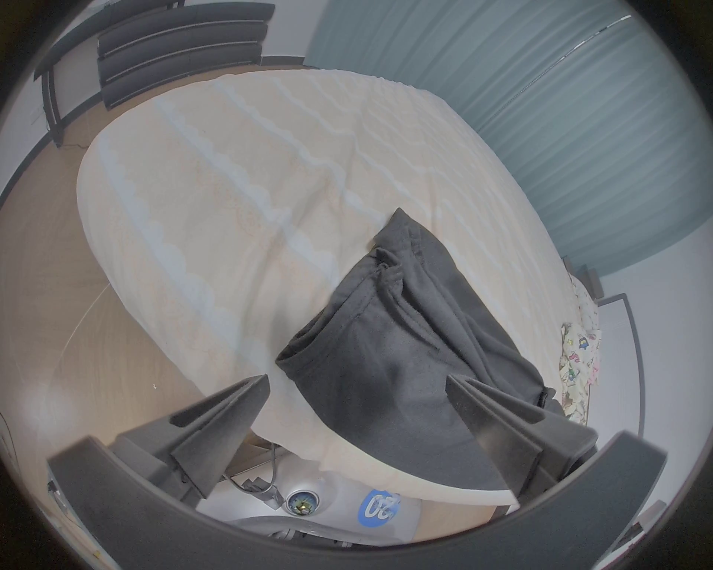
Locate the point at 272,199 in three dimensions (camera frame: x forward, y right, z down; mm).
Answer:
(138, -65, -67)

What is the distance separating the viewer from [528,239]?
0.476 metres

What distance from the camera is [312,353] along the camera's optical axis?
11.2 cm

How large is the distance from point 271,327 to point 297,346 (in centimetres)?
2.0

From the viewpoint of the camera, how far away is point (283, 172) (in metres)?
0.151

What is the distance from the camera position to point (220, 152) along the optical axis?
12.7cm

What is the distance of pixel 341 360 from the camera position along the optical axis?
0.393 ft

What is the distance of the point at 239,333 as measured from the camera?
103mm

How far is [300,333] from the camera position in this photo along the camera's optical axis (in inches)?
4.55

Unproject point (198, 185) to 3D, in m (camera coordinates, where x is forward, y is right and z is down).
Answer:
(0.111, -0.120, -0.076)

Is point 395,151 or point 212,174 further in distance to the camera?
point 395,151

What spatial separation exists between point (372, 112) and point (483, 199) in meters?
0.290

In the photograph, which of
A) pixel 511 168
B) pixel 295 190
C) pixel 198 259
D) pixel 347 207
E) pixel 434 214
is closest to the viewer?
pixel 198 259

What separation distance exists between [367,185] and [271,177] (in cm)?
9.9

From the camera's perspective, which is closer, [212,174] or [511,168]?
[212,174]

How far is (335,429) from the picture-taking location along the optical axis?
111mm

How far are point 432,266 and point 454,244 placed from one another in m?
0.082

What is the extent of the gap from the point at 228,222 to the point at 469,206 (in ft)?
1.192

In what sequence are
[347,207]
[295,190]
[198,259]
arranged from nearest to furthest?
[198,259]
[295,190]
[347,207]

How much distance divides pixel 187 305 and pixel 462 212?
1.172 feet

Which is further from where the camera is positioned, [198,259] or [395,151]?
[395,151]

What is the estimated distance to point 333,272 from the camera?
142 millimetres

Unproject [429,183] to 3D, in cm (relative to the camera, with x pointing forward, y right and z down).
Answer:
(25.7, 10.9, -15.1)
